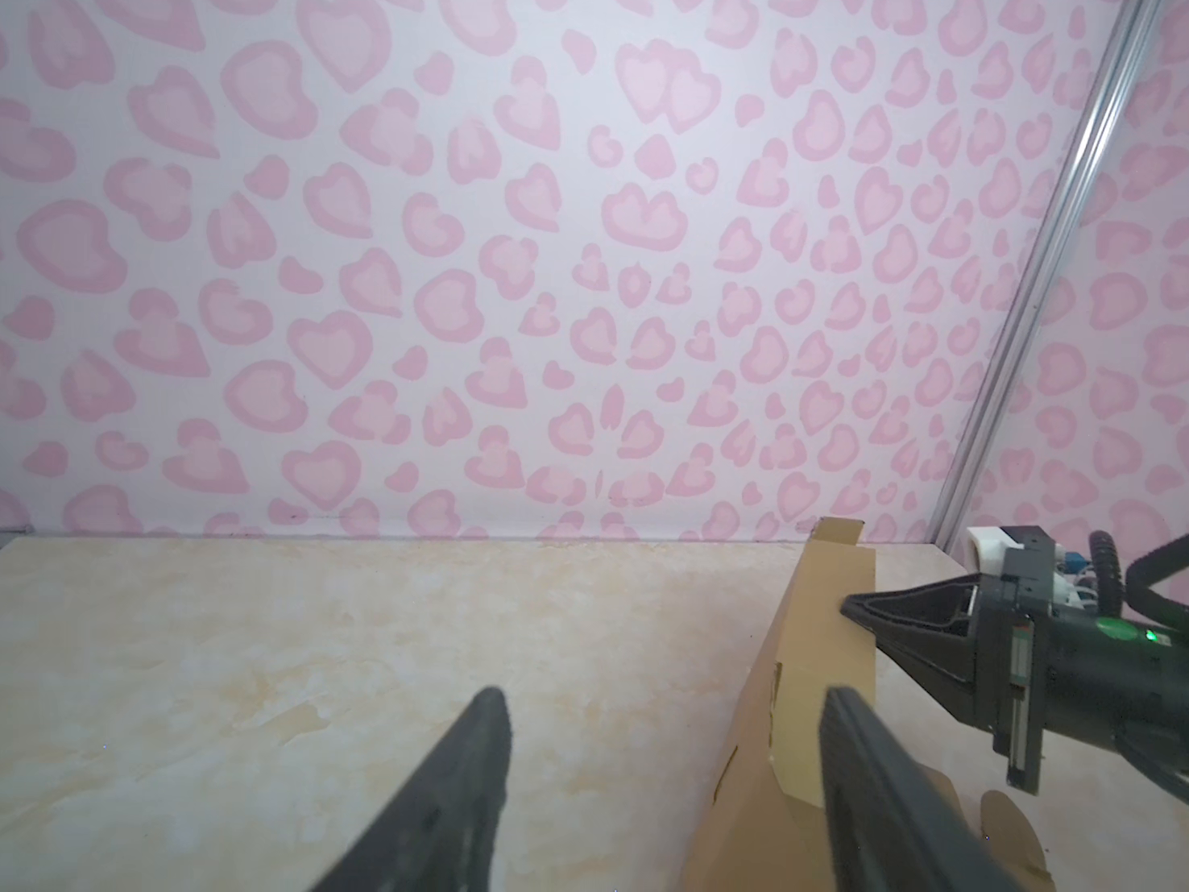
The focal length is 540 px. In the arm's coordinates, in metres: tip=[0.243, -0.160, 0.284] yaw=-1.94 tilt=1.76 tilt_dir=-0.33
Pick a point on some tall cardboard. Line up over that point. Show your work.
Tall cardboard: at (831, 587)
Going straight down, the gripper lands: below the picture
Offset right in the picture ≈ 0.130 m
Offset up in the picture ≈ 0.226 m
Picture right, in the arm's axes = (cos(yaw), sin(yaw)) = (cos(-1.94), sin(-1.94)) = (-0.361, -0.933)
Picture up, in the arm's axes = (-sin(yaw), cos(yaw)) = (0.933, -0.361)
Move = offset right × picture right + offset up × picture up = 0.130 × (-0.361, -0.933) + 0.226 × (0.933, -0.361) = (0.164, -0.203) m
New position = tip + move = (0.243, -0.160) + (0.164, -0.203) = (0.407, -0.363) m
Distance to move = √(0.164² + (-0.203)²) = 0.261 m
Lined up before the move (within 0.02 m)? 0.261 ≥ 0.02, so no
